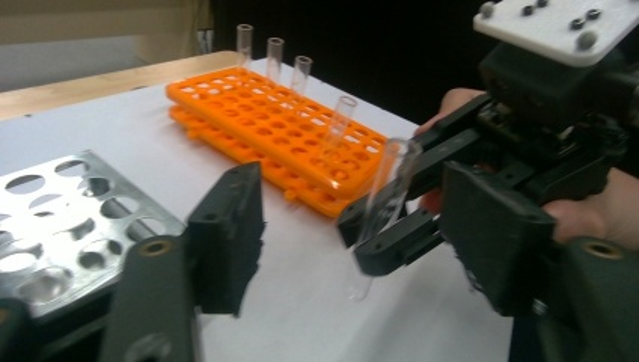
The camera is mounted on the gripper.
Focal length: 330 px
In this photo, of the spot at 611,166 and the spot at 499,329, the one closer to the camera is the spot at 611,166.
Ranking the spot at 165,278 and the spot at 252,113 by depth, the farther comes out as the spot at 252,113.
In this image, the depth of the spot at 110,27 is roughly 140.5 cm.
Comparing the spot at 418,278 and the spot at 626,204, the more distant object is the spot at 418,278.
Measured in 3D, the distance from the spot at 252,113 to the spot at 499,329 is 30.1 cm.
